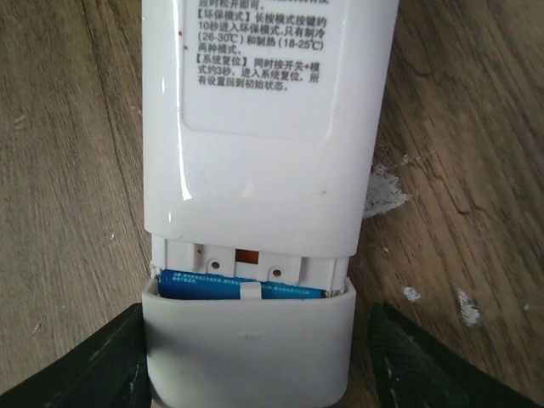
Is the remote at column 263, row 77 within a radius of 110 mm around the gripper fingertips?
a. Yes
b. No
a. Yes
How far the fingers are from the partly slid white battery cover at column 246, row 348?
0.018 m.
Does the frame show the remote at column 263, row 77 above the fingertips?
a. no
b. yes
b. yes
